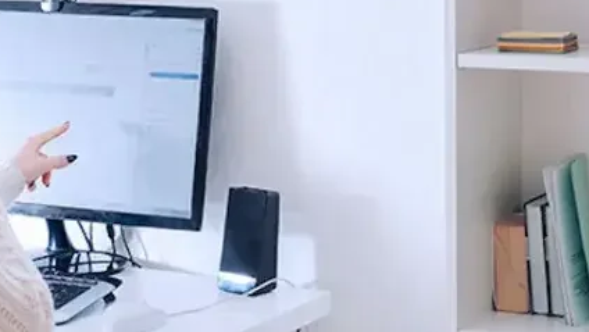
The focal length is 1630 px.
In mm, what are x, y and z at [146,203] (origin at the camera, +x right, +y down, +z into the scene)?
(-231, 59, 2538)

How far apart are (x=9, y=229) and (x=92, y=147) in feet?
1.68

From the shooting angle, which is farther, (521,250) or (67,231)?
(67,231)

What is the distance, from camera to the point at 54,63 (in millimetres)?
2590

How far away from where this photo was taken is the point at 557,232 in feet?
7.36

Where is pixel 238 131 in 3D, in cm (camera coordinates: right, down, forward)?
(-9, -6, 261)

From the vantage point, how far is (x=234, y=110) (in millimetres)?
2603

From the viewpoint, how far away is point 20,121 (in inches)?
103

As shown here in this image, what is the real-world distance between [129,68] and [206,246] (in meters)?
0.32

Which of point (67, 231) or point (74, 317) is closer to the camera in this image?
point (74, 317)

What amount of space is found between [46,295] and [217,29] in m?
0.67

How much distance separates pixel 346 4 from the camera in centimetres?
249

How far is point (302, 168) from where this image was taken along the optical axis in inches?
101

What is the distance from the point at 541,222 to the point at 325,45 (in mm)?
462

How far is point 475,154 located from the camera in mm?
2244

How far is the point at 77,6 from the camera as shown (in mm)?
2580

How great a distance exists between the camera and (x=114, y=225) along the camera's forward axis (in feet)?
8.64

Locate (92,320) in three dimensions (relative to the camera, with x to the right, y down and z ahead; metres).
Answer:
(-0.29, 0.22, 2.30)

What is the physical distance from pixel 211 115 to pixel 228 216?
0.19m

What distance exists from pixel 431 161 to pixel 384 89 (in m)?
0.13
